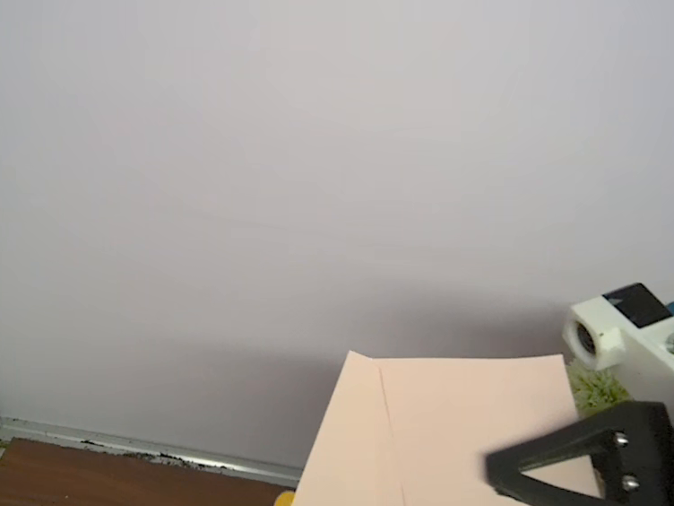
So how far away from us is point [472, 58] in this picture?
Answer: Point [472, 58] sits about 54.5 cm away.
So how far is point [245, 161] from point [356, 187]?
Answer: I'd say 10.9 cm.
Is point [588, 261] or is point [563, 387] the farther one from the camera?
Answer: That would be point [588, 261].
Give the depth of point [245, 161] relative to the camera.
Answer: Close to 57.5 cm.
